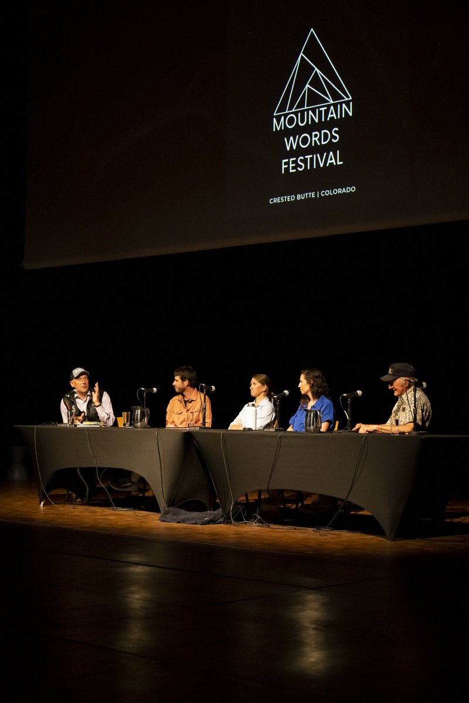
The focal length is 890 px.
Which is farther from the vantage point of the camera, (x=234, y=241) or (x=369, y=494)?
(x=234, y=241)

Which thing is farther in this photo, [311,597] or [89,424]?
[89,424]

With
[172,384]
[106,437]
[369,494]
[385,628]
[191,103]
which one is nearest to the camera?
[385,628]

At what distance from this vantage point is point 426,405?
19.0 feet

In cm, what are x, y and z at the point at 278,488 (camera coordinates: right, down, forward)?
(29, 91, 587)

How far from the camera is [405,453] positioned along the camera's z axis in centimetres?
508

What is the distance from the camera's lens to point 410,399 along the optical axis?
578cm

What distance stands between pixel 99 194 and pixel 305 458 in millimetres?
3940

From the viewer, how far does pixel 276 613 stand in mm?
3342

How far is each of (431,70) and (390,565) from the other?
3590mm

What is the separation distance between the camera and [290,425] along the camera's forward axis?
22.2ft

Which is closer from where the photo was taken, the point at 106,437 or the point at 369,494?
the point at 369,494

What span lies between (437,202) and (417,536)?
2293 millimetres

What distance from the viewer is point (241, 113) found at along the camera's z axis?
24.2ft

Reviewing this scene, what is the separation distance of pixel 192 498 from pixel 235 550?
1.43 m

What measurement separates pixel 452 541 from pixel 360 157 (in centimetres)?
290

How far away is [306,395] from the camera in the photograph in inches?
254

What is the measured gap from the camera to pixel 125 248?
8.16 metres

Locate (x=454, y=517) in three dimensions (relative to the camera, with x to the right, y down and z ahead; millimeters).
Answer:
(1639, 1238, 6621)

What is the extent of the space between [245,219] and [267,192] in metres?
0.30

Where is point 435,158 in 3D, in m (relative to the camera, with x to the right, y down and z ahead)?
(1.40, -1.35, 6.20)

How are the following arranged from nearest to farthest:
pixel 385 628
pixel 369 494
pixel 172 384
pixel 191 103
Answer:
1. pixel 385 628
2. pixel 369 494
3. pixel 191 103
4. pixel 172 384

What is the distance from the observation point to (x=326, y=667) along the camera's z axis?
8.58ft
